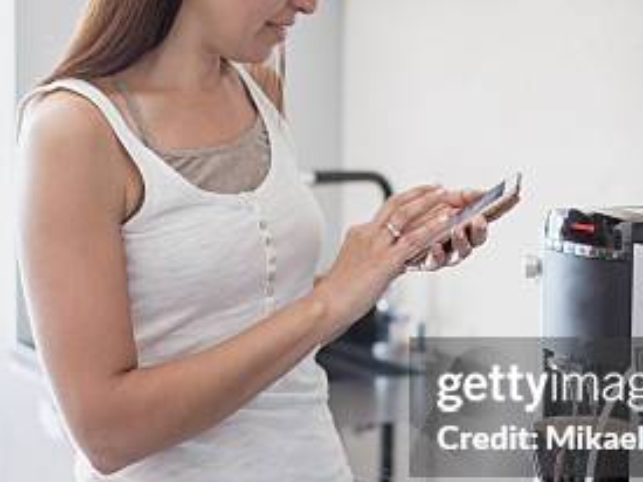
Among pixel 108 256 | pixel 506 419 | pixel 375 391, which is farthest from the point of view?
pixel 375 391

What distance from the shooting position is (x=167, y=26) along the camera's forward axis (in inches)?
77.0

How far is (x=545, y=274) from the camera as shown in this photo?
2.07 meters

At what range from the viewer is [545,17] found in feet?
9.42

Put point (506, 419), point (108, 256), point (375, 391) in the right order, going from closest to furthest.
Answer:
1. point (108, 256)
2. point (506, 419)
3. point (375, 391)

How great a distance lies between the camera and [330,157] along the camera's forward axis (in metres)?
3.42

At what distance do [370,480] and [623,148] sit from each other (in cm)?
66

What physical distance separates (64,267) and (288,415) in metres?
0.30

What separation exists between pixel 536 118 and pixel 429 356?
0.45m

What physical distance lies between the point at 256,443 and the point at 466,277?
3.99 ft

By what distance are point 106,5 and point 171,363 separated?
0.37 metres

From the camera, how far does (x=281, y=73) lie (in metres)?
2.26

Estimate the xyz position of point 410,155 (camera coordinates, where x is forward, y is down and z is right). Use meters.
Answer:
(3.23, -0.14, 0.15)

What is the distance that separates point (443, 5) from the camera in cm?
312

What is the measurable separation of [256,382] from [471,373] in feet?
3.20

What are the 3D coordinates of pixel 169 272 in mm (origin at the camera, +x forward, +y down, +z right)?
(1867, 30, -146)

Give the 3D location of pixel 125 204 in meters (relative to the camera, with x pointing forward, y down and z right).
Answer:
(1.86, -0.03, -0.19)

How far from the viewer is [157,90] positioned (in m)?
1.95

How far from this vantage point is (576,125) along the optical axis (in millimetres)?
2825

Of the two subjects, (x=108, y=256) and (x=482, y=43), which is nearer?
(x=108, y=256)

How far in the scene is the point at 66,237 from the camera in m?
1.80

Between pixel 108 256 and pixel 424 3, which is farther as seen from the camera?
pixel 424 3

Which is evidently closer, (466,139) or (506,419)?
(506,419)
